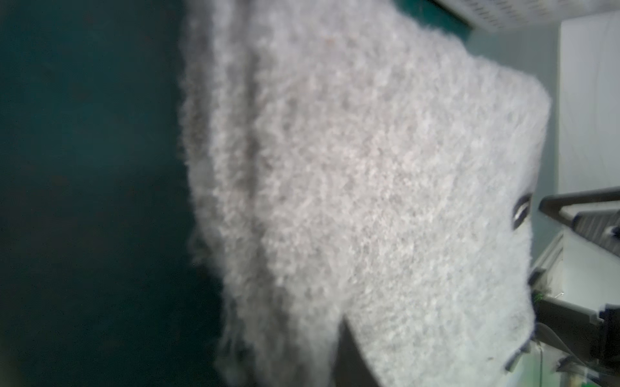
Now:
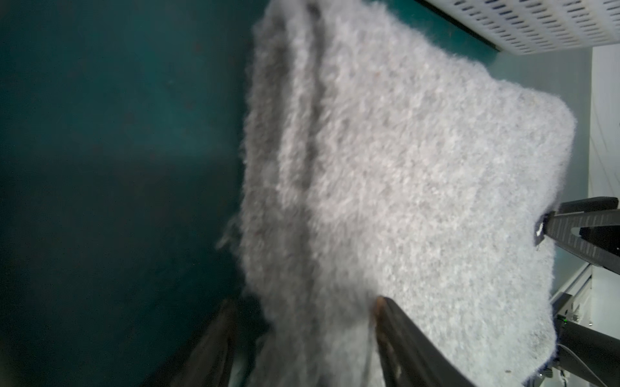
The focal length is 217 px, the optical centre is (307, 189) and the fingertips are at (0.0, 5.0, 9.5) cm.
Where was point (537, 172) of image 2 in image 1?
[515, 154]
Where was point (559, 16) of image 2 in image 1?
out of view
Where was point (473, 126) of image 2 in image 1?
[449, 107]
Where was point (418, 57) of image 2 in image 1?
[384, 25]
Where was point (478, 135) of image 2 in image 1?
[455, 117]
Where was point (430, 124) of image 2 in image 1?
[399, 106]
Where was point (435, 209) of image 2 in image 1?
[408, 202]
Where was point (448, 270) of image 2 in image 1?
[423, 266]
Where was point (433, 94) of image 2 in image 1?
[402, 70]
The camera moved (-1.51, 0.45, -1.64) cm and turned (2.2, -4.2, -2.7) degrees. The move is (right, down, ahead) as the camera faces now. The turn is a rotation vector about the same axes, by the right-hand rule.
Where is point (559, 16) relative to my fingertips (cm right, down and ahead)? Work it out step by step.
In image 1: out of view, so can't triangulate
Depth by eye ≈ 12.1 cm
Right of the camera ≈ 14.1 cm
Down from the camera ≈ -9.1 cm
Offset = (right, down, depth) − fingertips = (14.1, -9.1, 12.1) − (0.0, 5.0, 9.5) = (14.1, -14.1, 2.6) cm
Would the fingertips close on that exact spot? no
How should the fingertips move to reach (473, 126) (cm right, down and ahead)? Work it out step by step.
In image 1: (449, 107)
Lens distortion: small
With the camera's turn undone = (449, 107) rotated by (-2.2, 4.2, 2.7) degrees = (474, 120)
Parallax in y = 120 − 126 = -6 px, too small to triangulate
Depth by eye ≈ 12.1 cm
Right of the camera ≈ 9.3 cm
Down from the camera ≈ -3.3 cm
Offset = (right, down, depth) − fingertips = (9.3, -3.3, 12.1) − (0.0, 5.0, 9.5) = (9.3, -8.3, 2.6) cm
Would the fingertips close on that exact spot? no
